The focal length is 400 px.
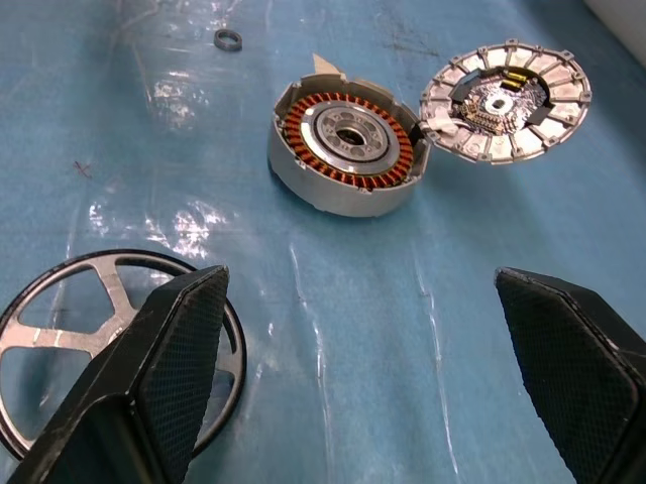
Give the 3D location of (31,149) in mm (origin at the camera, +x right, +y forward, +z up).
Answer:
(-145, 202, 48)

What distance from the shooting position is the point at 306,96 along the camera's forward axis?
0.771 feet

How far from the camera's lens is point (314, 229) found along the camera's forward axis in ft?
0.718

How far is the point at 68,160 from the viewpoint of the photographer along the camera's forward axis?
0.659ft

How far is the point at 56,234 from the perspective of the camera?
0.180 meters

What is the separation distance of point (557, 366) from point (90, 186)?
20.3 centimetres

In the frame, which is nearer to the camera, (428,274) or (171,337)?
(171,337)

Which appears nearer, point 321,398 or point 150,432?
point 150,432

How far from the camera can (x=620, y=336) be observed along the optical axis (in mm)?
67

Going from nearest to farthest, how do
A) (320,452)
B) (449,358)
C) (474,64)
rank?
1. (320,452)
2. (449,358)
3. (474,64)

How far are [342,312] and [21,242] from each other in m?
0.147

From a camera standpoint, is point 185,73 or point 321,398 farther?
point 185,73

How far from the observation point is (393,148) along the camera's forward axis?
0.226 meters

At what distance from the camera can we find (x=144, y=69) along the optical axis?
9.99 inches

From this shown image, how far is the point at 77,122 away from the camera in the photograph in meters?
0.218

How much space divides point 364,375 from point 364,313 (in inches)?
1.21

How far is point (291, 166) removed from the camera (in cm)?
20.4

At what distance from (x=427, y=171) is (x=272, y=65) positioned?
132mm

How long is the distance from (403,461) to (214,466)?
7.7 centimetres

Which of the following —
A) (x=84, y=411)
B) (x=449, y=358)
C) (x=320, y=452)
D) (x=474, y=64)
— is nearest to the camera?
(x=84, y=411)

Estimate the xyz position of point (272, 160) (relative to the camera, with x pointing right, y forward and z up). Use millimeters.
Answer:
(-25, 219, 45)

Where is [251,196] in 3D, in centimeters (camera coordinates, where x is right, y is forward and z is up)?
(-3.6, 21.8, 2.6)

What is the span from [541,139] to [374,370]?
0.147m
